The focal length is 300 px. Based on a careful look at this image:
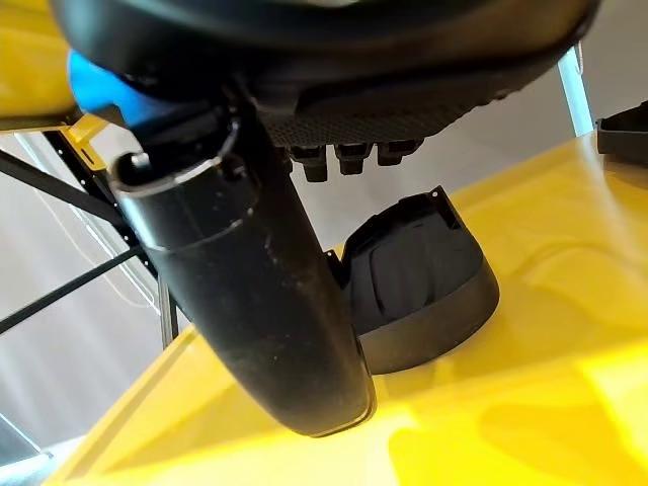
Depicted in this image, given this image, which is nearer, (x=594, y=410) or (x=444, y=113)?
(x=444, y=113)

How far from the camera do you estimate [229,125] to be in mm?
57

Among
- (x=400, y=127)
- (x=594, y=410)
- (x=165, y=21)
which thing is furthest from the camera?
(x=594, y=410)

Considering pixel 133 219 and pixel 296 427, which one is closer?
pixel 133 219

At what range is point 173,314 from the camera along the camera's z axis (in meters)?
0.584

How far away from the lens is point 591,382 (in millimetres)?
137

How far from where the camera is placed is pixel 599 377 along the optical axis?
0.451 ft

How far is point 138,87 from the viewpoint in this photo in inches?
2.06

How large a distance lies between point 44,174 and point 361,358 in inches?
24.72

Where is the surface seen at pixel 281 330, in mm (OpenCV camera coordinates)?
(-9, 19, 71)

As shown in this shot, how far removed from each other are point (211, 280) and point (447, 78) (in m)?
0.059

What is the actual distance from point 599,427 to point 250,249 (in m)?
0.159

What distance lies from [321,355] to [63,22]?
0.261 ft

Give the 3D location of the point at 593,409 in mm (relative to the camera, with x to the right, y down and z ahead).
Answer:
(116, 68, 128)

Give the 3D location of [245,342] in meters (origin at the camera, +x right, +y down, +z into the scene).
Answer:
(-0.018, 0.021, 0.070)

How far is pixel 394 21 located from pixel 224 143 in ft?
0.113

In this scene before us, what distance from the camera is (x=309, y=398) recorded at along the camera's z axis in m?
0.079

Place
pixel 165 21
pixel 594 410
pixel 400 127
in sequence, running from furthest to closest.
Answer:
pixel 594 410 > pixel 400 127 > pixel 165 21

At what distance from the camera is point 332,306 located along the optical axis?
7.9 cm

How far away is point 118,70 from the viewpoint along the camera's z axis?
0.167 ft

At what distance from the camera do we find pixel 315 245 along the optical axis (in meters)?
0.074

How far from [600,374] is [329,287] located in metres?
0.148
